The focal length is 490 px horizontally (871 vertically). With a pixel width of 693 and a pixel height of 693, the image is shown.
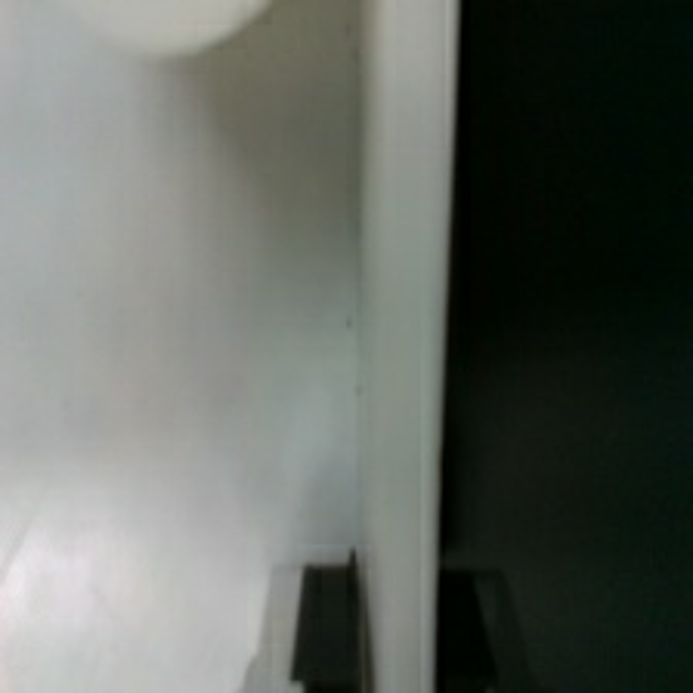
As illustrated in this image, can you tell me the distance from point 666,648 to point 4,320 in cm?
12.5

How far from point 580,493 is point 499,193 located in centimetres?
3.7

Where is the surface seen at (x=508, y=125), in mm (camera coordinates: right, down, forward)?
(25, -19, 78)

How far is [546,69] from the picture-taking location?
7.7 centimetres

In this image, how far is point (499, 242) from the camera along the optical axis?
8.2cm

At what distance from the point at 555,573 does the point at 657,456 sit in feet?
0.07

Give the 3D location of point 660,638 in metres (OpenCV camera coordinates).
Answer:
(0.064, 0.035, 0.102)

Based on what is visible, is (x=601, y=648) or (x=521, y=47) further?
(x=601, y=648)

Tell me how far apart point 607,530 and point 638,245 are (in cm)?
3.2

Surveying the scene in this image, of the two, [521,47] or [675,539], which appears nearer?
[521,47]

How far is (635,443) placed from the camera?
0.09 m

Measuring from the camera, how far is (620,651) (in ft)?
0.33

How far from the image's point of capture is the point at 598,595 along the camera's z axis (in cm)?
9.8

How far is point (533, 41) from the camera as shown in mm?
76

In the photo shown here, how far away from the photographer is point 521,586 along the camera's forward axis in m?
0.10

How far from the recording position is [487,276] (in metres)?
0.08

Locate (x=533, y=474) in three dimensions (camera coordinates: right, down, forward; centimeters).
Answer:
(3.4, 1.4, 9.1)

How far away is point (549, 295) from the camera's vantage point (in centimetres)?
8.4
